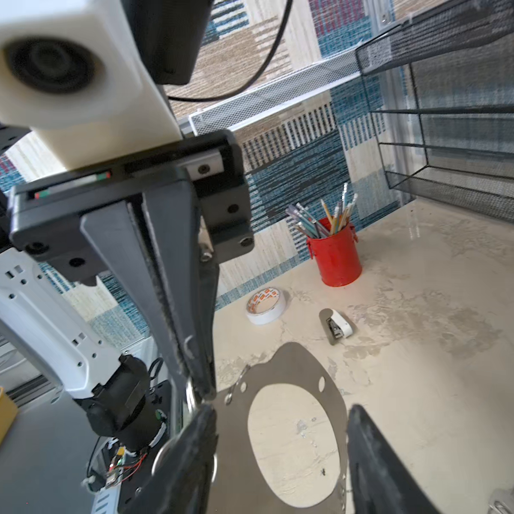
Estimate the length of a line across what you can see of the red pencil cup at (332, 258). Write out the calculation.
Physical size ≈ 8.4 cm
Edges: (317, 264), (356, 250)
Size in the image = sqrt((356 - 317)^2 + (264 - 250)^2) = 41 px
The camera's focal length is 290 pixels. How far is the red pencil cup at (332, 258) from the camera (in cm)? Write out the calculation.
Distance from the camera = focal length * physical size / size in the image = 290 * 8.4 / 41 = 59.4 cm
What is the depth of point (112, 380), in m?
0.414
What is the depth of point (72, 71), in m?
0.081
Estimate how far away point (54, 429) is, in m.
0.584
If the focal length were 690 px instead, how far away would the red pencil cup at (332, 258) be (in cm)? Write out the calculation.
Distance from the camera = focal length * physical size / size in the image = 690 * 8.4 / 41 = 141.4 cm
